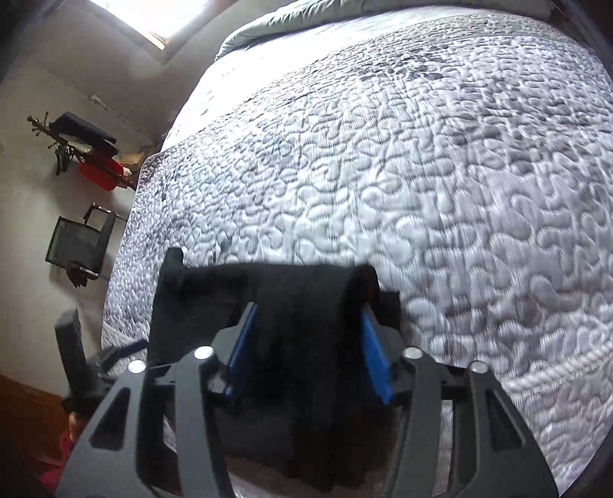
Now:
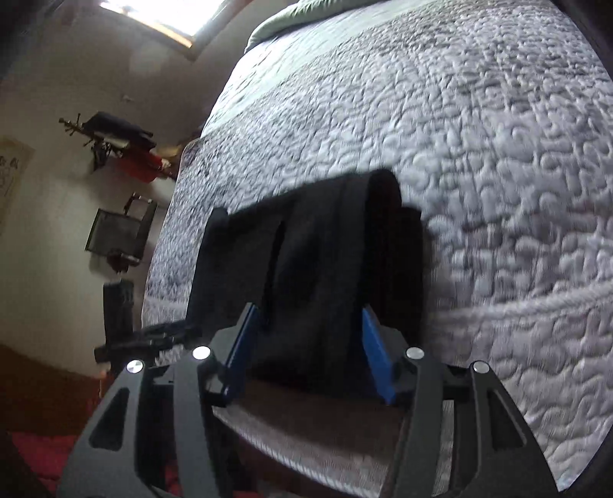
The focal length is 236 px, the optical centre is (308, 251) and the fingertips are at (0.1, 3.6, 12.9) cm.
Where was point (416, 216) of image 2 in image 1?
[395, 299]
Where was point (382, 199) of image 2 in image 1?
[360, 296]
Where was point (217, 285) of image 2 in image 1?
[176, 334]
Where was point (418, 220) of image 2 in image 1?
[396, 302]
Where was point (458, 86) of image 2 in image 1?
[453, 133]
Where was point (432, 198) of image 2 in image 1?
[415, 276]
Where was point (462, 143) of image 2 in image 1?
[455, 210]
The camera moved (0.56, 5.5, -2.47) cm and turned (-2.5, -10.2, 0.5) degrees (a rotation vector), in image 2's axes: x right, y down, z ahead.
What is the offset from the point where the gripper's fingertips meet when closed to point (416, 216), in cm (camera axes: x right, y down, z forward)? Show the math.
Same point in image 1: (395, 299)
Lens distortion: too large to triangulate
Depth by eye ≈ 16.9 cm
Right of the camera ≈ 8.5 cm
Down from the camera ≈ -2.8 cm
From the fingertips = (right, down, depth) - fingertips = (8.5, -2.8, 16.9) - (0.1, 3.6, 12.9) = (8.4, -6.4, 4.0) cm
Would closing now pinch that exact spot? no
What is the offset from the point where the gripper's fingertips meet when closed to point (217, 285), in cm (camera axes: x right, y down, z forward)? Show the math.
Same point in image 1: (176, 334)
Lens distortion: too large to triangulate
Depth by eye ≈ 27.4 cm
Right of the camera ≈ -11.2 cm
Down from the camera ≈ 4.1 cm
From the fingertips = (right, down, depth) - fingertips = (-11.2, 4.1, 27.4) - (0.1, 3.6, 12.9) = (-11.3, 0.5, 14.5) cm
Would closing now pinch that exact spot? no
